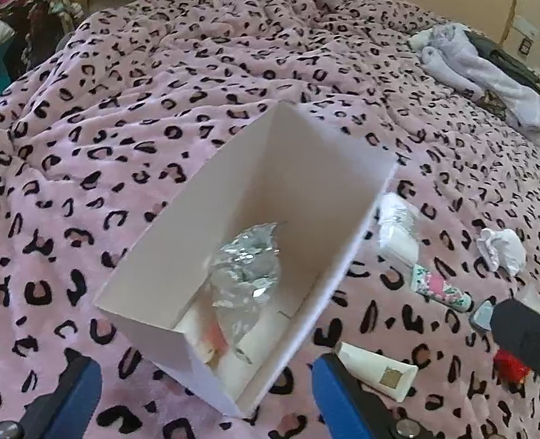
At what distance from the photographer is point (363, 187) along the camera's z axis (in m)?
0.267

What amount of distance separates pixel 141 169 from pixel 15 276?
0.723 ft

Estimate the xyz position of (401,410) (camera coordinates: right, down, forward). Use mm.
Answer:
(162, 210, 334)

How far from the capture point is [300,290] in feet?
1.264

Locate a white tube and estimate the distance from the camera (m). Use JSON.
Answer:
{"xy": [377, 372], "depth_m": 0.344}

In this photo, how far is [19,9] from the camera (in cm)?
83.3

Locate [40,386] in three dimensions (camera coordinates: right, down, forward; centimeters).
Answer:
(-23.0, 16.6, 26.3)

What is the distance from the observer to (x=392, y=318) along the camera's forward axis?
0.388 m

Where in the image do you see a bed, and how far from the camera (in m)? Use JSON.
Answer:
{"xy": [217, 78], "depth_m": 0.650}

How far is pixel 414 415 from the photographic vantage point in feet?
1.090

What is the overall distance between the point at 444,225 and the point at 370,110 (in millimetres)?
261

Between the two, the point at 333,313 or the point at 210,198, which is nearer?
the point at 210,198

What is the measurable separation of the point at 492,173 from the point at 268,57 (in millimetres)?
565

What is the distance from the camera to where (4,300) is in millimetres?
304

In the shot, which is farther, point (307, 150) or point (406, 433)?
point (307, 150)

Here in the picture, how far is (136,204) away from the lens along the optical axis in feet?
1.330

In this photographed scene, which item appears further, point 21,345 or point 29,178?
point 29,178

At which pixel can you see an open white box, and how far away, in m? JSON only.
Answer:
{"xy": [156, 241], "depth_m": 0.197}

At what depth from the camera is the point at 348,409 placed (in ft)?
0.279

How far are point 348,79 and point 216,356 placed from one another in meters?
0.608
